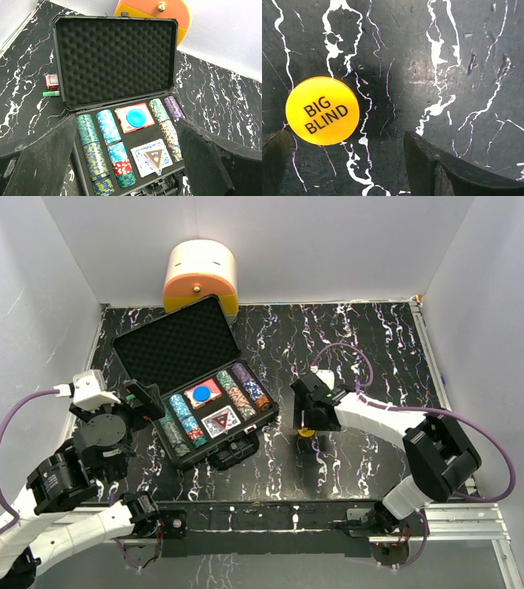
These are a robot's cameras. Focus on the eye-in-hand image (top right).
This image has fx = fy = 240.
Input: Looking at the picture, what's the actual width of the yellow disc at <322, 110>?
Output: 5.0 cm.
